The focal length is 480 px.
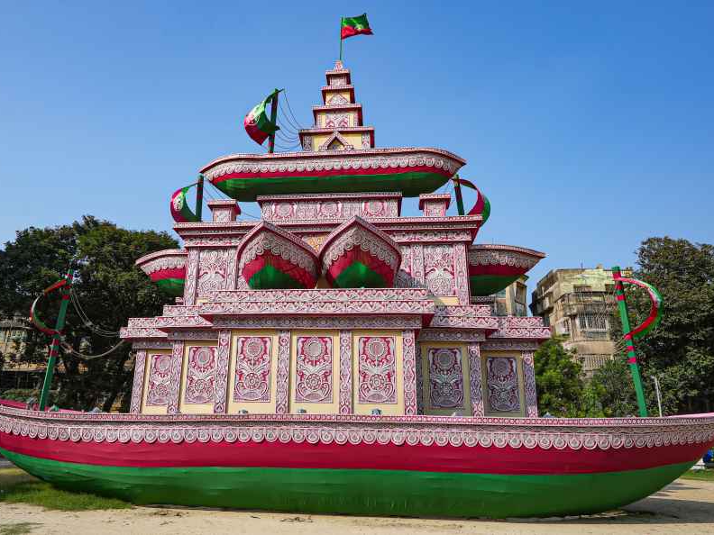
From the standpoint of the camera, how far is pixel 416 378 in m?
10.7

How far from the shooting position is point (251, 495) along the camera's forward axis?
878 cm

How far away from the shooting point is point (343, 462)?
28.0ft

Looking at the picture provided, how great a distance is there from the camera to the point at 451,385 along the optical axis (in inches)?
441

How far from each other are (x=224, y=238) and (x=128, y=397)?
17.9m

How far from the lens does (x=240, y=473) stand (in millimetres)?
8692

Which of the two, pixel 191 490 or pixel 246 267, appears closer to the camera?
pixel 191 490

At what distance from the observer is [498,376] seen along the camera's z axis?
38.9ft

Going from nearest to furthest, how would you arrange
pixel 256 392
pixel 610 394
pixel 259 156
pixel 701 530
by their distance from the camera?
pixel 701 530, pixel 256 392, pixel 259 156, pixel 610 394

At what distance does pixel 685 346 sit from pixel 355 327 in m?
23.9

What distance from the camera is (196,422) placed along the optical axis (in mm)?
8850

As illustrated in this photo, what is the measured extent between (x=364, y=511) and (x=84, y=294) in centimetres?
2113

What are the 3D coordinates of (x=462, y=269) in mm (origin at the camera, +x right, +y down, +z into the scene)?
(2800, 58, 12668)

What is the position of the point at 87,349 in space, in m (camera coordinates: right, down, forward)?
(-14.70, 4.50, 25.59)

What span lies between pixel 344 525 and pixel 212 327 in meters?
5.87

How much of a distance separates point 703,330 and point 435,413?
22060 millimetres

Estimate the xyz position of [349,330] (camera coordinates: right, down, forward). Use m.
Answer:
(-0.17, 1.39, 10.54)

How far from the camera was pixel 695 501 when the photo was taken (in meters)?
11.9

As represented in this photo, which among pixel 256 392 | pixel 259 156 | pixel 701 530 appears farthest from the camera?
pixel 259 156

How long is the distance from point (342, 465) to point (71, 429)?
540 centimetres

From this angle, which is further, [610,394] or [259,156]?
[610,394]

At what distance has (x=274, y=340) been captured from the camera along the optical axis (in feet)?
35.2

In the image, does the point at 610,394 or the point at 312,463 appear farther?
the point at 610,394
